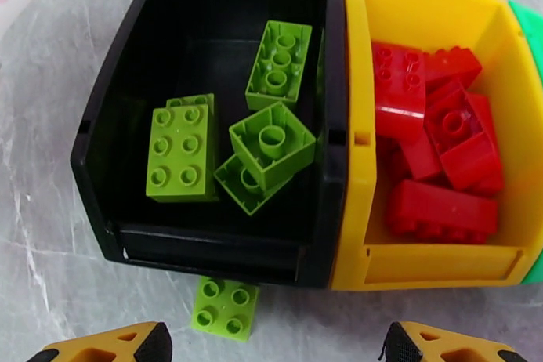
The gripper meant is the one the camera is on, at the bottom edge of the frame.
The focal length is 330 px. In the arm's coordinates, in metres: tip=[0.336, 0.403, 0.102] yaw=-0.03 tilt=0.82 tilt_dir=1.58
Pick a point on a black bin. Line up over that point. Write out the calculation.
Black bin: pixel (186, 40)
Spot straight below the gripper: (285, 318)
Offset right in the picture ≈ -0.072 m
Offset up in the picture ≈ 0.193 m
Picture right, in the arm's axes = (cos(yaw), sin(yaw)) = (cos(-0.03), sin(-0.03)) = (1.000, -0.030)
Picture up, in the arm's axes = (-sin(yaw), cos(yaw)) = (0.030, 1.000)
Move = offset right * picture right + offset up * picture up = -0.072 * (1.000, -0.030) + 0.193 * (0.030, 1.000) = (-0.066, 0.195) m
Goal = tip + move = (0.336, 0.403) + (-0.066, 0.195) = (0.270, 0.598) m
Length of the move = sqrt((-0.066)^2 + 0.195^2) = 0.206 m
Lined up before the move (within 0.02 m)? 0.206 >= 0.02, so no
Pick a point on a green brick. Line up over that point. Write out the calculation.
Green brick: pixel (282, 52)
Spot straight below the gripper: (285, 318)
Offset right in the picture ≈ 0.000 m
Offset up in the picture ≈ 0.159 m
Picture right, in the arm's axes = (cos(yaw), sin(yaw)) = (cos(-0.03), sin(-0.03)) = (1.000, -0.030)
Picture up, in the arm's axes = (-sin(yaw), cos(yaw)) = (0.030, 1.000)
Move = offset right * picture right + offset up * picture up = 0.000 * (1.000, -0.030) + 0.159 * (0.030, 1.000) = (0.005, 0.159) m
Goal = tip + move = (0.336, 0.403) + (0.005, 0.159) = (0.341, 0.562) m
Length of the move = sqrt(0.005^2 + 0.159^2) = 0.159 m
Lined up before the move (within 0.02 m)? 0.159 >= 0.02, so no
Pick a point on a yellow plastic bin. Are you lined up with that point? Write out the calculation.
Yellow plastic bin: pixel (396, 5)
Spot straight below the gripper: (285, 318)
Offset right in the picture ≈ 0.075 m
Offset up in the picture ≈ 0.179 m
Picture right, in the arm's axes = (cos(yaw), sin(yaw)) = (cos(-0.03), sin(-0.03)) = (1.000, -0.030)
Picture up, in the arm's axes = (-sin(yaw), cos(yaw)) = (0.030, 1.000)
Move = offset right * picture right + offset up * picture up = 0.075 * (1.000, -0.030) + 0.179 * (0.030, 1.000) = (0.080, 0.177) m
Goal = tip + move = (0.336, 0.403) + (0.080, 0.177) = (0.416, 0.580) m
Length of the move = sqrt(0.080^2 + 0.177^2) = 0.194 m
Lined up (within 0.02 m)? 0.194 >= 0.02, so no
